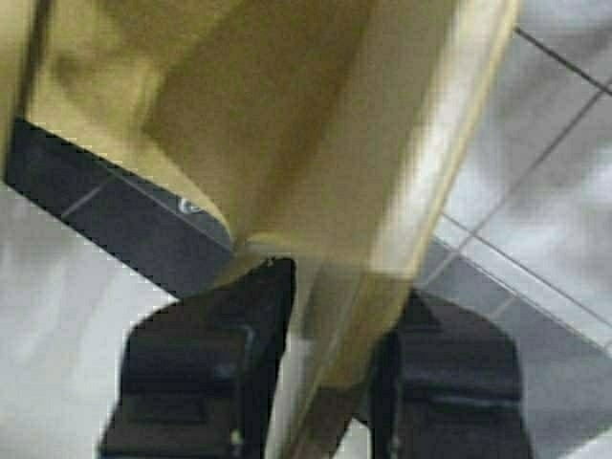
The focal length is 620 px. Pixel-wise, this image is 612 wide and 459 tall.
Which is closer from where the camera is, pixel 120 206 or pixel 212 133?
pixel 212 133

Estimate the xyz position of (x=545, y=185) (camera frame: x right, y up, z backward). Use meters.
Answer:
(0.298, 0.040, -0.881)

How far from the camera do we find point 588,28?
74.5 centimetres

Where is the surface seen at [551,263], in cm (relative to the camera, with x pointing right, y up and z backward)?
(32.8, -7.6, -94.5)

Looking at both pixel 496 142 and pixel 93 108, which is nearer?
pixel 93 108

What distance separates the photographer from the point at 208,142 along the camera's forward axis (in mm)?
474

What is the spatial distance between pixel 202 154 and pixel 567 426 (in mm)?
890

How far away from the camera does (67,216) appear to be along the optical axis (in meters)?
0.992

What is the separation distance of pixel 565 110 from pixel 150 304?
675 mm

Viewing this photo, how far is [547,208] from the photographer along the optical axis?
89.8 centimetres

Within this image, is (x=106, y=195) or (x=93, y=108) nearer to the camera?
(x=93, y=108)

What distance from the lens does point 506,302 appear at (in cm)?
98.7

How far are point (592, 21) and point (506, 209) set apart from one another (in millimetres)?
281

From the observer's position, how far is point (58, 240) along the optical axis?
37.67 inches

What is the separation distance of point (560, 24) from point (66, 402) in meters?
0.779

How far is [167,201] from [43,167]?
209mm

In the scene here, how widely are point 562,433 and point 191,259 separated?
2.355ft

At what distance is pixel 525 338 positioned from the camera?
1.010m

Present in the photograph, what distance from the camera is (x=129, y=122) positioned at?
497 mm

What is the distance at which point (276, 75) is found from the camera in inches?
16.51

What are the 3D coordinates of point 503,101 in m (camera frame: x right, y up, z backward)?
(0.221, 0.148, -0.818)
